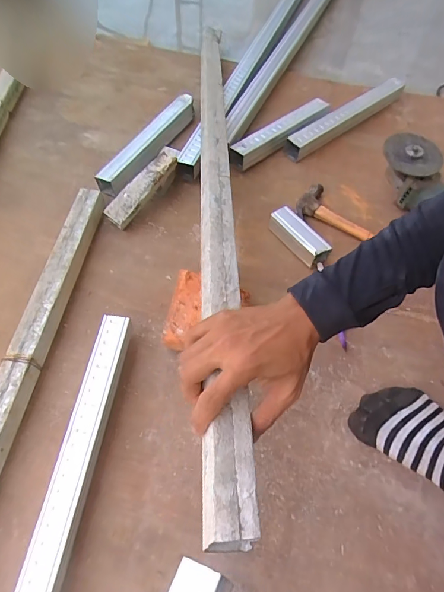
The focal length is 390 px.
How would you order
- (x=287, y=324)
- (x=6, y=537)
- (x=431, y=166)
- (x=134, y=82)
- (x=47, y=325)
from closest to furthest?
(x=287, y=324), (x=6, y=537), (x=47, y=325), (x=431, y=166), (x=134, y=82)

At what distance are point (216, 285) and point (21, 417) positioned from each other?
0.297 metres

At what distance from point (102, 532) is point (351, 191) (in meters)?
0.664

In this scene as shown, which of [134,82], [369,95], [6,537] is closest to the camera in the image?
[6,537]

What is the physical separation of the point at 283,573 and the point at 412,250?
368 millimetres

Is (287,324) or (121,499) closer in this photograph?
(287,324)

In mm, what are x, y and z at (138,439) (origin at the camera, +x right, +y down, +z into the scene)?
(-106, 181, 488)

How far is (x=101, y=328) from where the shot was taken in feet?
1.675

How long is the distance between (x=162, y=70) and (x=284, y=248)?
22.82 inches

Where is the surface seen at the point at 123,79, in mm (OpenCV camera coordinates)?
(-228, -499, 892)

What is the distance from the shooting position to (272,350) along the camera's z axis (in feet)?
1.089

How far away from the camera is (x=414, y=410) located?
49.6 cm

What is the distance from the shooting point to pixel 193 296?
1.782 feet

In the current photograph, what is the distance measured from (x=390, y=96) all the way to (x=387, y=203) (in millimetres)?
287

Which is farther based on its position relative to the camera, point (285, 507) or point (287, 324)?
point (285, 507)

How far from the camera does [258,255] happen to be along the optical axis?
2.110ft

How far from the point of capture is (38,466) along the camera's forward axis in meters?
0.462

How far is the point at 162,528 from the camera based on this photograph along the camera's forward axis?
439mm

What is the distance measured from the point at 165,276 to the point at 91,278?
0.381 feet

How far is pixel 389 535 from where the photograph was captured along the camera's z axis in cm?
44.7

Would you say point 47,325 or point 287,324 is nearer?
point 287,324

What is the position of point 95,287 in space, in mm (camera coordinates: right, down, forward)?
(-197, -13, 601)

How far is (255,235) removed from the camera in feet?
2.202
